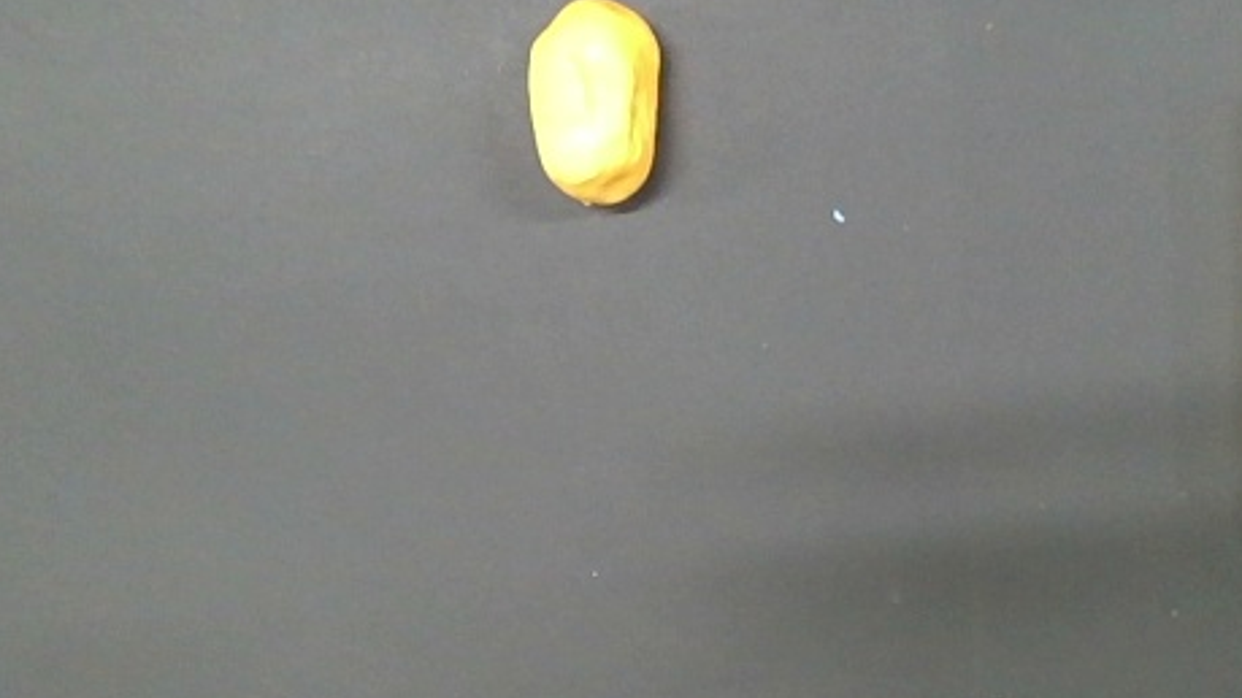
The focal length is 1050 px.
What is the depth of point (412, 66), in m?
0.510
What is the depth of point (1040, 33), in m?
0.499
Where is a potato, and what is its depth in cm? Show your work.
Position in the image: (593, 101)
Opposite edges: (529, 101), (658, 101)
Apparent size = 658 − 529 = 129 px
Actual size ≈ 5.9 cm
Depth = focal length × actual size ÷ apparent size = 1050 × 5.9 ÷ 129 = 48.0 cm
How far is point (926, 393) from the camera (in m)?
0.533
